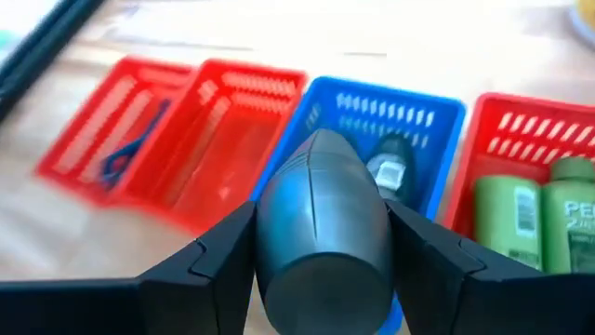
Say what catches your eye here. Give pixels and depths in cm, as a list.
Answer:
- blue basket [423,126]: 22.8 cm
- grey bottle [320,201]: 8.2 cm

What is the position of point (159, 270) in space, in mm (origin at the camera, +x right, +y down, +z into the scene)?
(-28, 21, 61)

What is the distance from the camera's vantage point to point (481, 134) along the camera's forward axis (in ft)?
0.70

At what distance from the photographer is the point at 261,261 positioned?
82mm

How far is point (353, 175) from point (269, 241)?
3.3 cm

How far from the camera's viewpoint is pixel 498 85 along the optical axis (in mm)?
258

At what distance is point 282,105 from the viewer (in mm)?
298

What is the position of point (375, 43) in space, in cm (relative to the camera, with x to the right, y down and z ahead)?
(8.4, -13.1, 31.8)

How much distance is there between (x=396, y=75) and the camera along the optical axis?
292 millimetres

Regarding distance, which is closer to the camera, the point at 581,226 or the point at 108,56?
the point at 581,226

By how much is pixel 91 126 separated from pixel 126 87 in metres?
0.06

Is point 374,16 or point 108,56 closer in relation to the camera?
point 374,16

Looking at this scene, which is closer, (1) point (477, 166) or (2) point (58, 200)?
(1) point (477, 166)

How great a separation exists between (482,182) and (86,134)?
14.53 inches

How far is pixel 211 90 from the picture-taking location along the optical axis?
0.30 m

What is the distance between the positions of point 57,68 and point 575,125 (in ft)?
2.11

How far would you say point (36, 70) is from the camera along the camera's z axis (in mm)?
476

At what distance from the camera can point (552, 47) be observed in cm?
25.9
